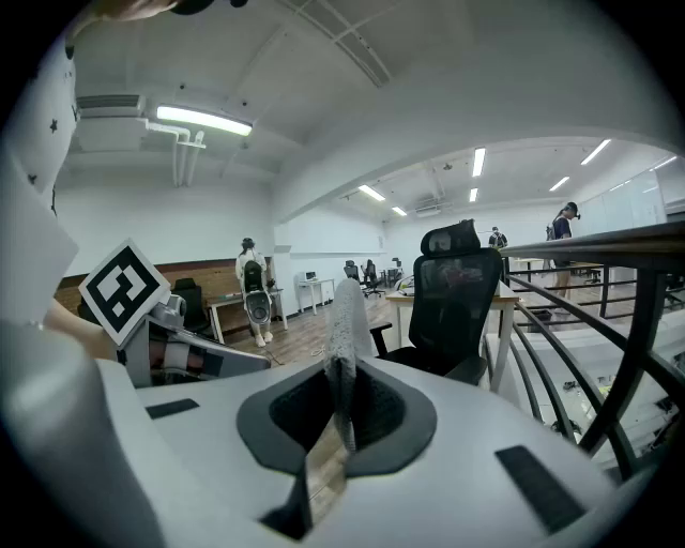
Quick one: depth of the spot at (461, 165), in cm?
297.8cm

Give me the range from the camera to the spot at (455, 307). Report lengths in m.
0.672m

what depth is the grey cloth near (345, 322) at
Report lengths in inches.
4.0in

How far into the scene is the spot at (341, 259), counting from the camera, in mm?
4931mm

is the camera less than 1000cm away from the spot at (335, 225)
yep

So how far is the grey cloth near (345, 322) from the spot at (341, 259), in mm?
4859mm

